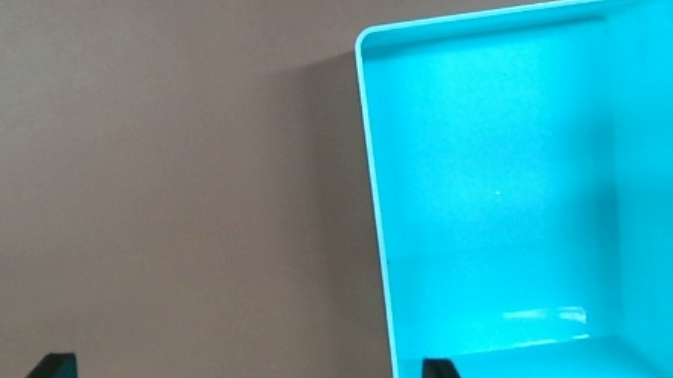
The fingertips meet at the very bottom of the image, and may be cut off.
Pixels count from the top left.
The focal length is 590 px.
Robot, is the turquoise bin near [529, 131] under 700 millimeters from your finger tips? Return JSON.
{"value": true}
